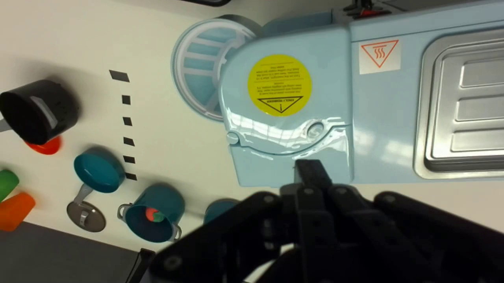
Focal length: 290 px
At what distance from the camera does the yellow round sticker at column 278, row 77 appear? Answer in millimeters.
The depth is 282 millimeters.

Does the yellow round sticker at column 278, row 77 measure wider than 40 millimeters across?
Yes

